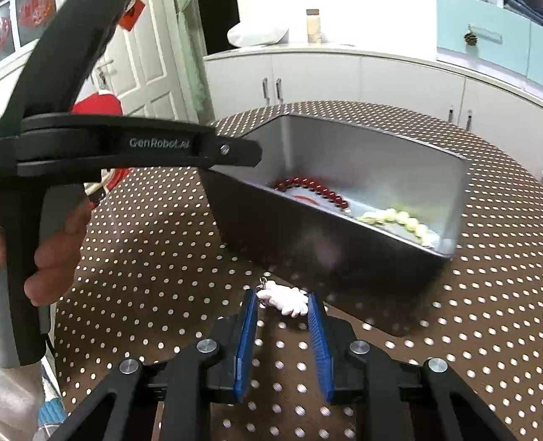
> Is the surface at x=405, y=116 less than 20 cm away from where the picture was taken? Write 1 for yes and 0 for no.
0
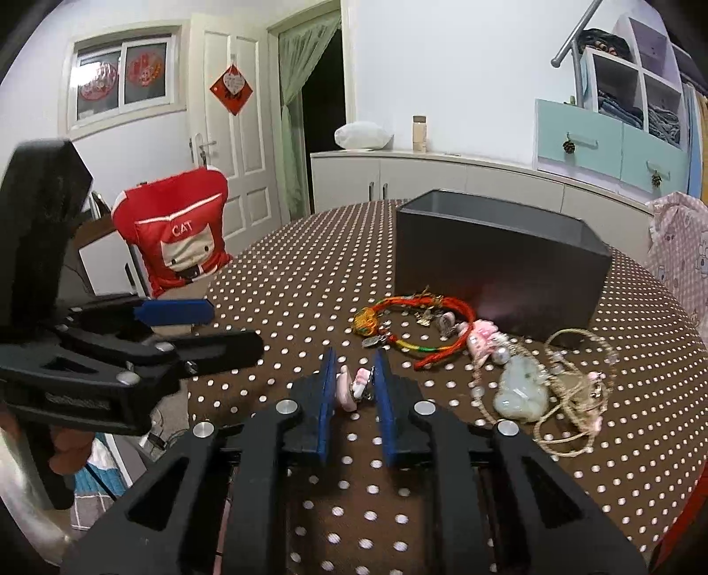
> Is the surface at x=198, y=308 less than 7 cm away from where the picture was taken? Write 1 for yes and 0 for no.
0
